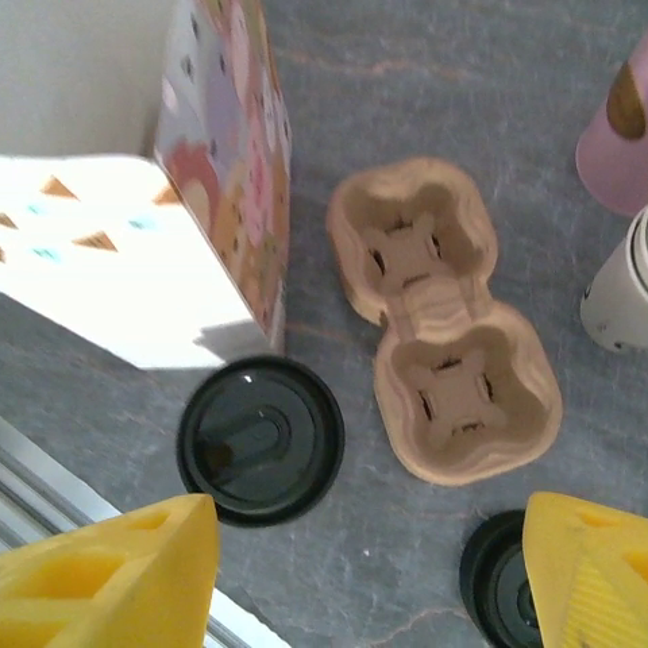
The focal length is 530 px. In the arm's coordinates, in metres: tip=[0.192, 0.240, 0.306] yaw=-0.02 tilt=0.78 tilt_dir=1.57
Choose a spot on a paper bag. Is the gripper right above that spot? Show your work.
Paper bag: pixel (207, 174)
Going straight down, the gripper lands at: (379, 502)
Offset right in the image ≈ -0.060 m
Offset up in the image ≈ 0.114 m
Image right, in the arm's axes = (cos(yaw), sin(yaw)) = (cos(-0.02), sin(-0.02)) = (1.000, -0.020)
Image up, in the arm's axes = (-sin(yaw), cos(yaw)) = (0.020, 1.000)
Move = offset right × image right + offset up × image up = -0.060 × (1.000, -0.020) + 0.114 × (0.020, 1.000) = (-0.058, 0.115) m
New position = tip + move = (0.192, 0.240) + (-0.058, 0.115) = (0.134, 0.355) m
Distance to move = √((-0.058)² + 0.115²) = 0.129 m
Lined up (within 0.02 m)? 0.129 ≥ 0.02, so no
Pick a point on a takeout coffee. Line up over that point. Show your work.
Takeout coffee: pixel (259, 438)
Going straight down, the gripper lands at: (379, 502)
Offset right in the image ≈ -0.060 m
Offset up in the image ≈ 0.032 m
Image right, in the arm's axes = (cos(yaw), sin(yaw)) = (cos(-0.02), sin(-0.02)) = (1.000, -0.020)
Image up, in the arm's axes = (-sin(yaw), cos(yaw)) = (0.020, 1.000)
Move = offset right × image right + offset up × image up = -0.060 × (1.000, -0.020) + 0.032 × (0.020, 1.000) = (-0.059, 0.033) m
New position = tip + move = (0.192, 0.240) + (-0.059, 0.033) = (0.133, 0.273) m
Distance to move = √((-0.059)² + 0.033²) = 0.068 m
Already lined up (within 0.02 m)? 0.068 ≥ 0.02, so no
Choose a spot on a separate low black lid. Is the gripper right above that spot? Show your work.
Separate low black lid: pixel (496, 585)
Going straight down, the gripper lands at: (379, 502)
Offset right in the image ≈ 0.070 m
Offset up in the image ≈ -0.047 m
Image right, in the arm's axes = (cos(yaw), sin(yaw)) = (cos(-0.02), sin(-0.02)) = (1.000, -0.020)
Image up, in the arm's axes = (-sin(yaw), cos(yaw)) = (0.020, 1.000)
Move = offset right × image right + offset up × image up = 0.070 × (1.000, -0.020) + (-0.047) × (0.020, 1.000) = (0.069, -0.048) m
New position = tip + move = (0.192, 0.240) + (0.069, -0.048) = (0.261, 0.192) m
Distance to move = √(0.069² + (-0.048)²) = 0.084 m
Lined up (within 0.02 m)? 0.084 ≥ 0.02, so no
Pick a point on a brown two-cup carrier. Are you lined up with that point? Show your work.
Brown two-cup carrier: pixel (443, 339)
Going straight down, the gripper lands at: (379, 502)
Offset right in the image ≈ 0.042 m
Offset up in the image ≈ 0.098 m
Image right, in the arm's axes = (cos(yaw), sin(yaw)) = (cos(-0.02), sin(-0.02)) = (1.000, -0.020)
Image up, in the arm's axes = (-sin(yaw), cos(yaw)) = (0.020, 1.000)
Move = offset right × image right + offset up × image up = 0.042 × (1.000, -0.020) + 0.098 × (0.020, 1.000) = (0.044, 0.097) m
New position = tip + move = (0.192, 0.240) + (0.044, 0.097) = (0.236, 0.337) m
Distance to move = √(0.044² + 0.097²) = 0.107 m
Lined up (within 0.02 m)? 0.107 ≥ 0.02, so no
